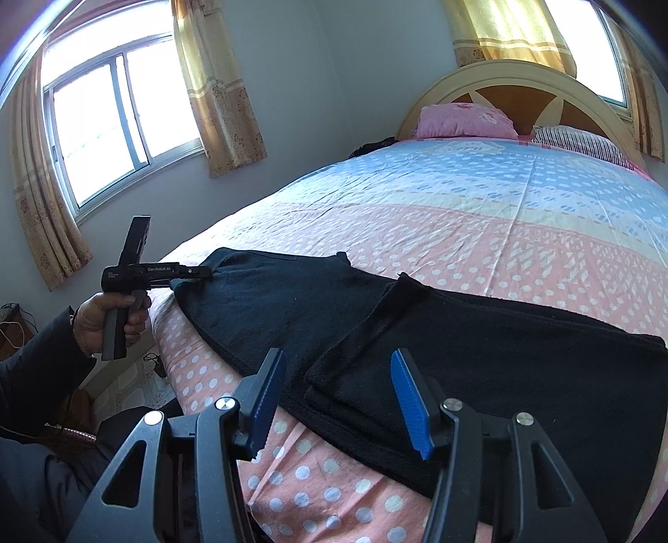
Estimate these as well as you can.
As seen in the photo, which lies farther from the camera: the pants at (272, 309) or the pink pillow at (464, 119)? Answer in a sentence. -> From the camera's viewpoint, the farther of the pants at (272, 309) and the pink pillow at (464, 119) is the pink pillow.
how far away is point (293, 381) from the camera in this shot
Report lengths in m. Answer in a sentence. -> From where the picture was taken, point (293, 381) is about 0.182 m away.
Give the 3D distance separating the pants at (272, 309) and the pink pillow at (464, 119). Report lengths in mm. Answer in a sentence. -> The distance from the pants at (272, 309) to the pink pillow at (464, 119) is 1420 mm.
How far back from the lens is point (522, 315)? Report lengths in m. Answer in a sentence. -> The estimated depth of point (522, 315) from the camera is 0.157 m.
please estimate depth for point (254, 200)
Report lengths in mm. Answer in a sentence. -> The estimated depth of point (254, 200) from the camera is 1549 mm.
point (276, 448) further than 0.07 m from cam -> yes
